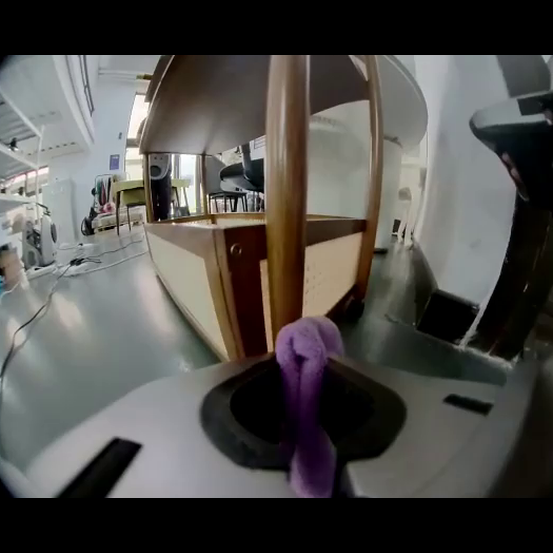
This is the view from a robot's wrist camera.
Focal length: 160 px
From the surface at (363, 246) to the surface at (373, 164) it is 134 mm.
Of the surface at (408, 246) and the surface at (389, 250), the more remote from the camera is the surface at (408, 246).
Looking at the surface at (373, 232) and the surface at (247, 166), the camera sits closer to the surface at (373, 232).
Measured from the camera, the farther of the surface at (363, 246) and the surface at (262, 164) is the surface at (262, 164).
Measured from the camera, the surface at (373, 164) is 188 mm away.
